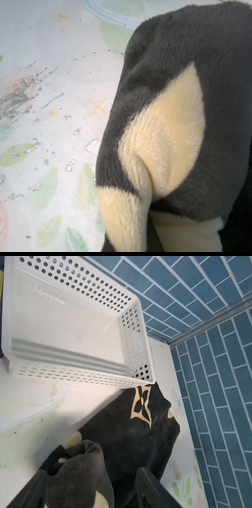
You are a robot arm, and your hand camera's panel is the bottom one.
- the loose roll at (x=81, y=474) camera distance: 18 cm
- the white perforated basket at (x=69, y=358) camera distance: 30 cm
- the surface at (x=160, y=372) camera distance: 60 cm
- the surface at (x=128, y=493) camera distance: 30 cm
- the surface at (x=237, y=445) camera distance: 62 cm
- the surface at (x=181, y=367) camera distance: 74 cm
